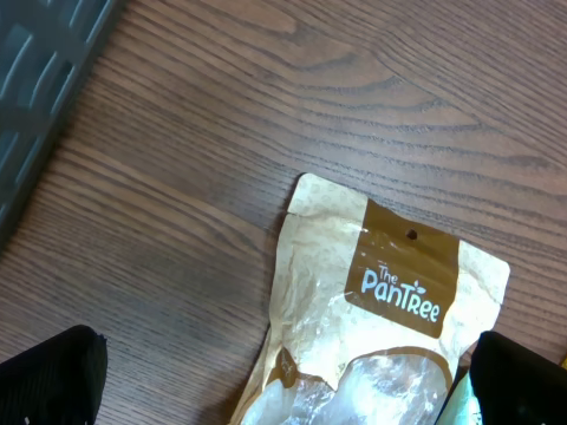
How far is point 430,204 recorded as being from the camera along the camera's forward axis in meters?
0.246

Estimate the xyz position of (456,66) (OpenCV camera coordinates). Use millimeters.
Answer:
(109, -92, 240)

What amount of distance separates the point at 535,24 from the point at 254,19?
179 mm

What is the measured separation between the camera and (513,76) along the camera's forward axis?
0.244 meters

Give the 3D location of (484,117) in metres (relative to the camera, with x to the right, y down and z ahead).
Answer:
(0.129, -0.061, 0.244)

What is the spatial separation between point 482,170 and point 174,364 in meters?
0.232

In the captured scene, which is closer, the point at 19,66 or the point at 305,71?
the point at 19,66

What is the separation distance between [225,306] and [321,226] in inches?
3.13

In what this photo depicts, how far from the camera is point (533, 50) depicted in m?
0.244

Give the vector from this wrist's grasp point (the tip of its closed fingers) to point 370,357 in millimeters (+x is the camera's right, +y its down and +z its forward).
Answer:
(50, 48, 121)

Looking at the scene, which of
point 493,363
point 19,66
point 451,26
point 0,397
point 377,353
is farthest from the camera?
point 451,26

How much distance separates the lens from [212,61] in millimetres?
226

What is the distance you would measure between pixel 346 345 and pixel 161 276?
117mm

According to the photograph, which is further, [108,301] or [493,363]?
[108,301]

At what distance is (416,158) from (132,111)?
0.175 metres

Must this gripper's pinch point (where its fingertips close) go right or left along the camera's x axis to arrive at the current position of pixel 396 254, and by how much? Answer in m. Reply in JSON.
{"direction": "right", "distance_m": 0.066}

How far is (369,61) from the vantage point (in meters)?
0.234

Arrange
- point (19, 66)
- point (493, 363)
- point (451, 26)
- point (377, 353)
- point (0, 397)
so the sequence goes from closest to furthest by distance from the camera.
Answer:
1. point (0, 397)
2. point (493, 363)
3. point (19, 66)
4. point (377, 353)
5. point (451, 26)

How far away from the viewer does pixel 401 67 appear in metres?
0.237

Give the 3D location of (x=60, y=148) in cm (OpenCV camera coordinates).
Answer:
(-13.0, -3.8, 22.2)

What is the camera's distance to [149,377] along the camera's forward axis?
0.780 ft

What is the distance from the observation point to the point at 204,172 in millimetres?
231

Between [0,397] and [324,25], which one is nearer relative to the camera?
[0,397]

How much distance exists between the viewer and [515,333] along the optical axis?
0.259 metres

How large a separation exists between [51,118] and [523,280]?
0.305 meters

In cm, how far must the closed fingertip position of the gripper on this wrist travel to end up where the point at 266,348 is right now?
14.1

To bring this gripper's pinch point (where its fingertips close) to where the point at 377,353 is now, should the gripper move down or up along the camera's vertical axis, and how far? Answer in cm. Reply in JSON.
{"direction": "down", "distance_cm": 4.6}
